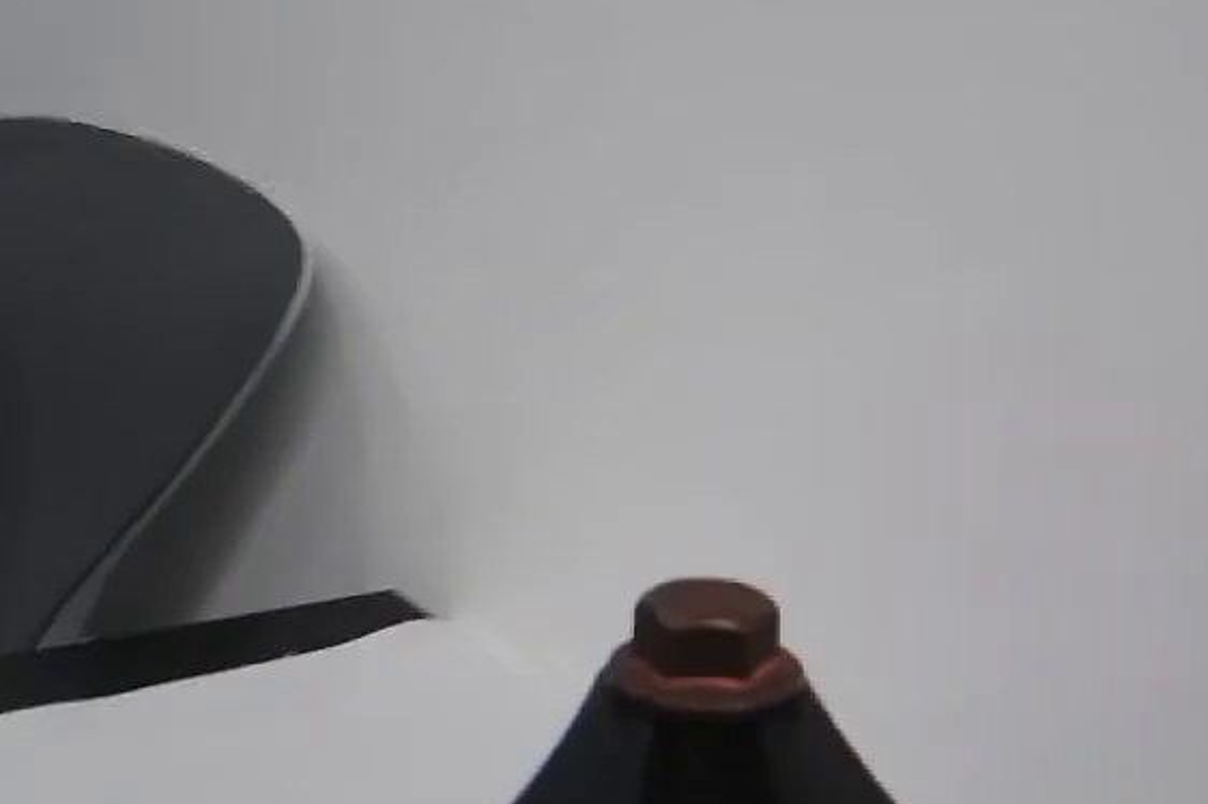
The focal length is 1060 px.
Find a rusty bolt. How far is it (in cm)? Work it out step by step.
Pixel: (699, 628)
Edges: (636, 624), (779, 632)
Span in pixels = √((779 − 636)² + (632 − 624)²) = 143 px
True span ≈ 1.5 cm
Distance = focal length × true span ÷ span in pixels = 1060 × 1.5 ÷ 143 = 11.1 cm
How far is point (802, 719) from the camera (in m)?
0.10
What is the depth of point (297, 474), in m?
0.94
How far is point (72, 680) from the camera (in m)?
0.61
